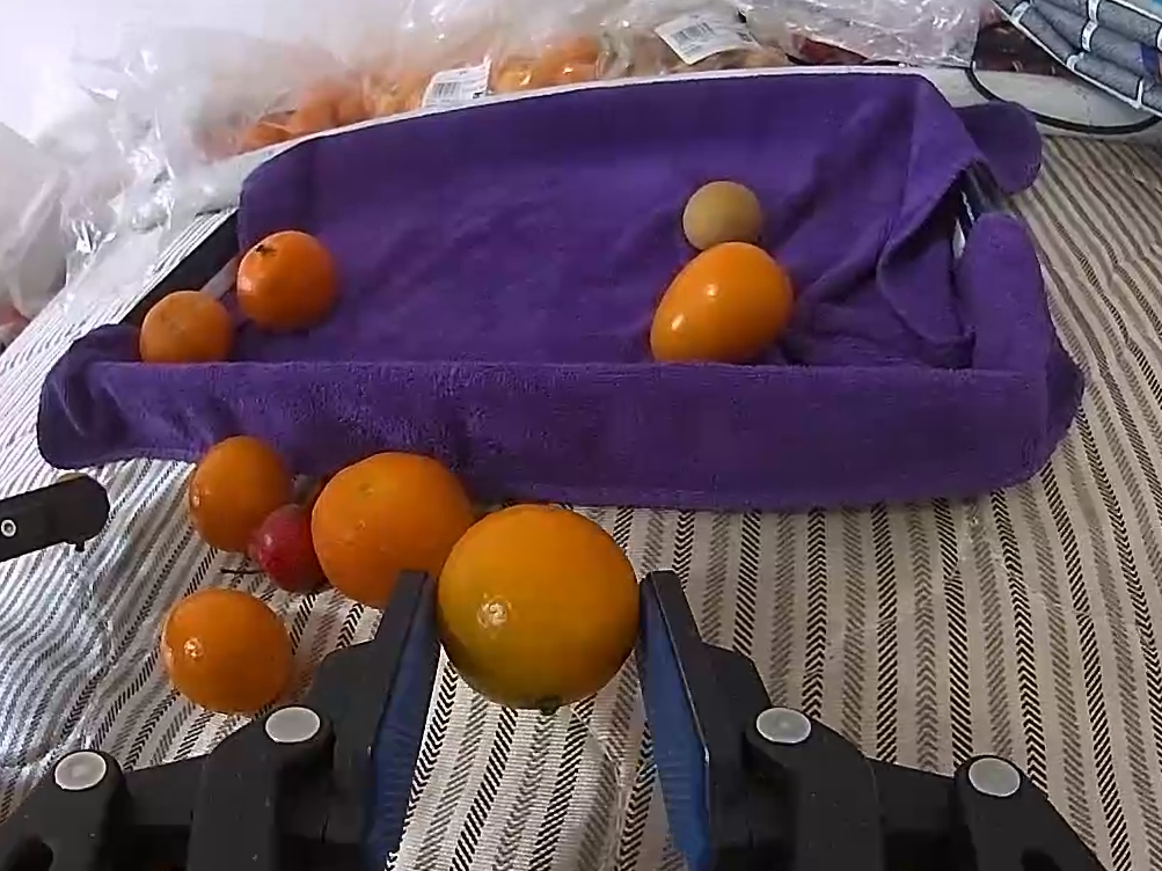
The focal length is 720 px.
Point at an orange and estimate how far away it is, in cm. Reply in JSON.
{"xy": [539, 606], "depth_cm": 10.0}
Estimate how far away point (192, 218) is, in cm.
44.5
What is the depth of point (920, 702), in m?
0.120
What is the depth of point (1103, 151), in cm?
24.9
